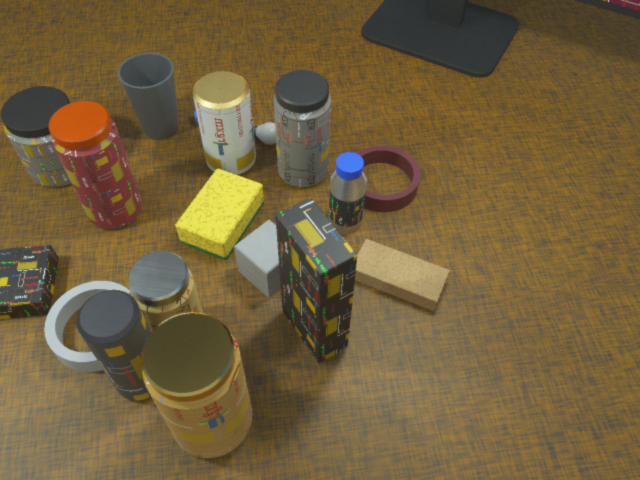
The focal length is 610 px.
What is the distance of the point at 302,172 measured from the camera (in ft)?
2.486

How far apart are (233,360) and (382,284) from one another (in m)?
0.248

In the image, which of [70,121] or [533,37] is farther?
[533,37]

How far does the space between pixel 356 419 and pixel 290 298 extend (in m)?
0.137

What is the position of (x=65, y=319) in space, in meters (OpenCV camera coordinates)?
(-0.277, 0.086, 0.664)

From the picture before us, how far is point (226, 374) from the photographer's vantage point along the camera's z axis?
47.7 centimetres

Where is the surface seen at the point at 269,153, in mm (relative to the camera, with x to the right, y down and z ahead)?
(-68, -116, 822)

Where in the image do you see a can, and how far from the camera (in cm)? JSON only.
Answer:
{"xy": [116, 339], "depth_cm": 51.3}

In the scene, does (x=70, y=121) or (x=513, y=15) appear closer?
(x=70, y=121)

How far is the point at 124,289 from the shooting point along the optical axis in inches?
26.22

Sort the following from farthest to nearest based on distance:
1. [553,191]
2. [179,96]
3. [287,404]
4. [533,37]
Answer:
[533,37] > [179,96] > [553,191] > [287,404]

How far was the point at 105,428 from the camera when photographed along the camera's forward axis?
1.968ft

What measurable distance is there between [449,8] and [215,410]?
2.430 ft

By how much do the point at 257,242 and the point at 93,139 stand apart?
20.0 centimetres

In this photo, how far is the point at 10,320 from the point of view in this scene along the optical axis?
0.669 m

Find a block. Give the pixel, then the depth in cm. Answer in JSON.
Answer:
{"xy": [260, 258], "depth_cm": 65.8}

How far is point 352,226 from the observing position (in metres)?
0.733

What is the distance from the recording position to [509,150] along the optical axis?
2.727 ft

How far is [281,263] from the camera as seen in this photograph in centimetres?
59.5
